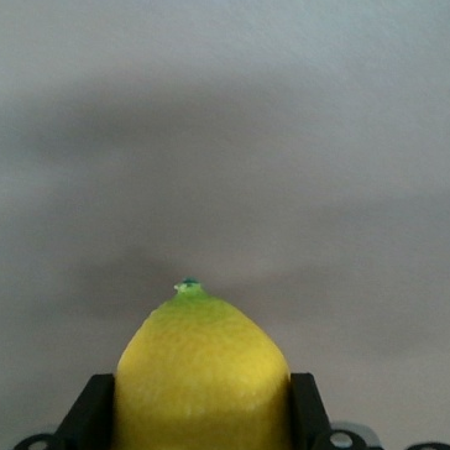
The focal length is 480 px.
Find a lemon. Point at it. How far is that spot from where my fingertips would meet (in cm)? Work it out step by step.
Where the fingertips would meet: at (202, 392), depth: about 16.4 cm
Lemon: at (202, 444), depth: about 12.4 cm
Ahead = object depth - fingertip depth = 12.4 - 16.4 = -4.0 cm
Right of the fingertips: about 0.2 cm
Down from the fingertips: about -0.1 cm
Straight-line distance = sqrt(ahead^2 + right^2 + down^2) = sqrt((-4.0)^2 + 0.2^2 + (-0.1)^2) = 4.0 cm
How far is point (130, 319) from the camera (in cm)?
23.2
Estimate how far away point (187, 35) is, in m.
0.192
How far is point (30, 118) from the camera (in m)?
0.203
